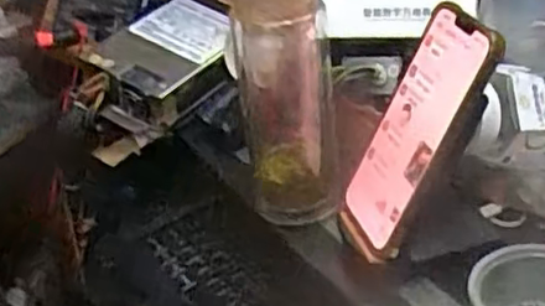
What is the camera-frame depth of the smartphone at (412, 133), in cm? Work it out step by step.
Opposite edges: (478, 20), (360, 256)
Physical span across the view ≈ 16.7 cm
Span in pixels = sqrt((478 - 360)^2 + (256 - 20)^2) = 264 px
Focal length ≈ 810 px
Distance from the camera = focal length * physical span / span in pixels = 810 * 16.7 / 264 = 51.2 cm
